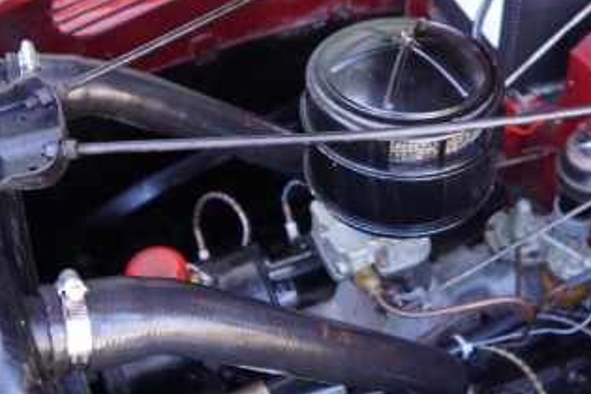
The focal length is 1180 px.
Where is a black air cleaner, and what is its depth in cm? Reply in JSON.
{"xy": [396, 100], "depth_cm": 94.3}
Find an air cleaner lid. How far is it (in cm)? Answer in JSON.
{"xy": [400, 75], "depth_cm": 95.3}
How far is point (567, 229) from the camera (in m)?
1.201
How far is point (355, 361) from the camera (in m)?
0.938
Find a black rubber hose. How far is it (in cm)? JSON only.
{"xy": [246, 336], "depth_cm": 85.8}
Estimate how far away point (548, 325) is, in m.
1.215
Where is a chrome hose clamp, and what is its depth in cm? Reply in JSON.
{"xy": [75, 318], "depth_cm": 79.3}
